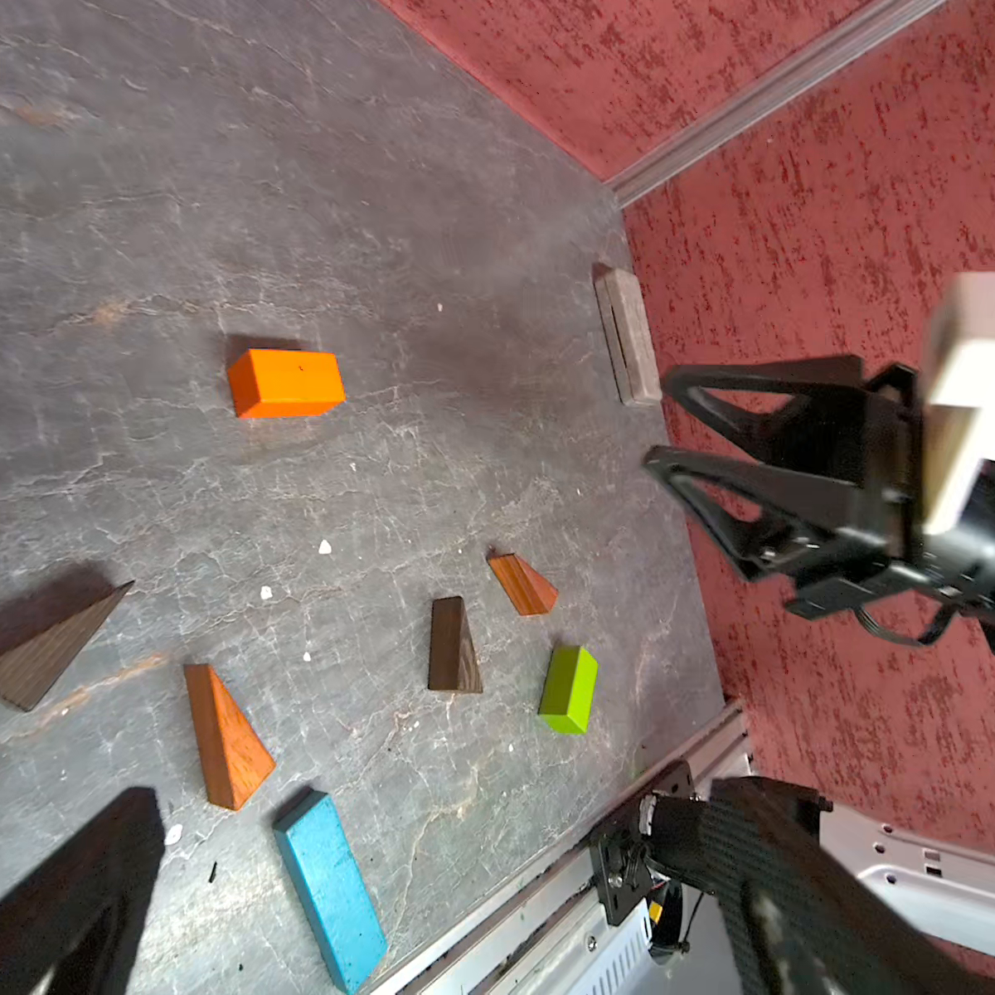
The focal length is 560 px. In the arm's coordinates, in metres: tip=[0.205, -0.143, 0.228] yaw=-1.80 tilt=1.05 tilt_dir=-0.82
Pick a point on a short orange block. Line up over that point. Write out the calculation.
Short orange block: pixel (283, 385)
Going straight down, the gripper lands at: (84, 744)
Offset right in the image: about 0.062 m
Offset up in the image: about 0.179 m
Image right, in the arm's axes = (cos(yaw), sin(yaw)) = (cos(-1.80), sin(-1.80)) = (-0.227, -0.974)
Image up, in the arm's axes = (-sin(yaw), cos(yaw)) = (0.974, -0.227)
Move = offset right * image right + offset up * image up = 0.062 * (-0.227, -0.974) + 0.179 * (0.974, -0.227) = (0.160, -0.101) m
Goal = tip + move = (0.205, -0.143) + (0.160, -0.101) = (0.365, -0.244) m
Length of the move = sqrt(0.160^2 + (-0.101)^2) = 0.189 m
Lined up before the move (within 0.02 m)? 0.189 >= 0.02, so no
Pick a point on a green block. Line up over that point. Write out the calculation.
Green block: pixel (570, 681)
Going straight down, the gripper lands at: (84, 744)
Offset right in the image: about 0.349 m
Offset up in the image: about 0.031 m
Image right, in the arm's axes = (cos(yaw), sin(yaw)) = (cos(-1.80), sin(-1.80)) = (-0.227, -0.974)
Image up, in the arm's axes = (-sin(yaw), cos(yaw)) = (0.974, -0.227)
Move = offset right * image right + offset up * image up = 0.349 * (-0.227, -0.974) + 0.031 * (0.974, -0.227) = (-0.049, -0.347) m
Goal = tip + move = (0.205, -0.143) + (-0.049, -0.347) = (0.156, -0.490) m
Length of the move = sqrt((-0.049)^2 + (-0.347)^2) = 0.350 m
Lined up before the move (within 0.02 m)? 0.350 >= 0.02, so no
